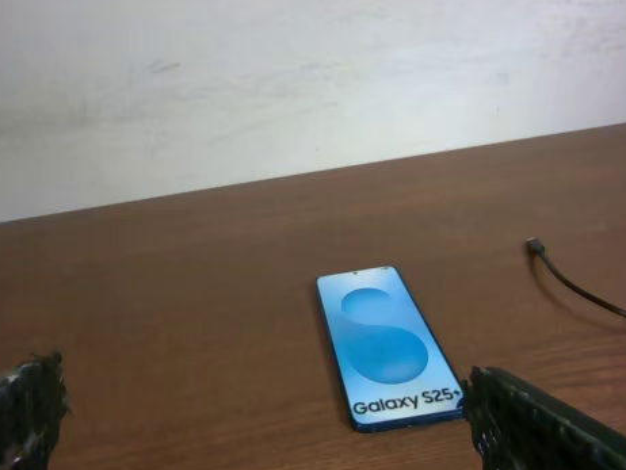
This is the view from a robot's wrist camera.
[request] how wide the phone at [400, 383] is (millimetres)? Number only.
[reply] 75
